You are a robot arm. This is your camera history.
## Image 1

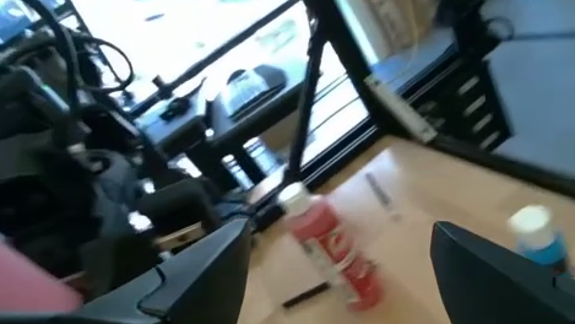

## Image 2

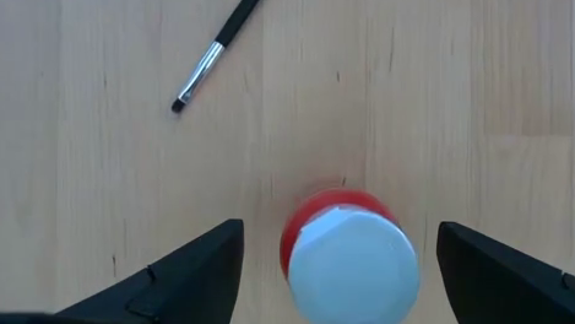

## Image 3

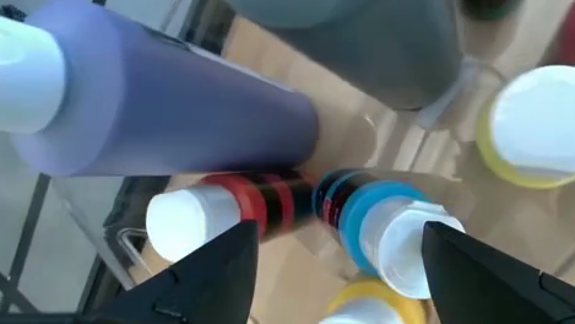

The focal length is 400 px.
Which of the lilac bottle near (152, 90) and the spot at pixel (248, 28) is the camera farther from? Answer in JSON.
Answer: {"result": "spot at pixel (248, 28)"}
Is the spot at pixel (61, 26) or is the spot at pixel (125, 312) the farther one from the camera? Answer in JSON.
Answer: {"result": "spot at pixel (61, 26)"}
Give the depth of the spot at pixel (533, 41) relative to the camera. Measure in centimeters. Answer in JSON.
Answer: {"result_cm": 17.8}
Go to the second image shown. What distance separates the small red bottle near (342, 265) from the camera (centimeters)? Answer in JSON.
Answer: {"result_cm": 7.9}
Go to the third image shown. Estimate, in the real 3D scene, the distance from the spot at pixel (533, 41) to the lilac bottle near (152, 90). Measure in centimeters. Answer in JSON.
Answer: {"result_cm": 16.9}
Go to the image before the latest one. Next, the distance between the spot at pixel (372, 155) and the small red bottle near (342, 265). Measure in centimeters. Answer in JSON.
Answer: {"result_cm": 10.4}
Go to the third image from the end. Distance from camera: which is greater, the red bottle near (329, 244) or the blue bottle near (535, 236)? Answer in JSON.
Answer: {"result": "red bottle"}
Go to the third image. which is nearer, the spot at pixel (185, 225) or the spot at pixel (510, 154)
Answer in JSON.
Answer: {"result": "spot at pixel (510, 154)"}
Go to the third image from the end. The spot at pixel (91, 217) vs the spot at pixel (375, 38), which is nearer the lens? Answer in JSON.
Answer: {"result": "spot at pixel (91, 217)"}
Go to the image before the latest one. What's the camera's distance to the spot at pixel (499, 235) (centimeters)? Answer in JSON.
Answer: {"result_cm": 17.3}
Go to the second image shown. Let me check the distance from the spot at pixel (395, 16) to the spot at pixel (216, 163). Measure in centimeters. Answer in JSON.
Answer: {"result_cm": 10.4}
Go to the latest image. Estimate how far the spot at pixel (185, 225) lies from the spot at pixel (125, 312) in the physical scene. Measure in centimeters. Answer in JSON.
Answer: {"result_cm": 7.8}
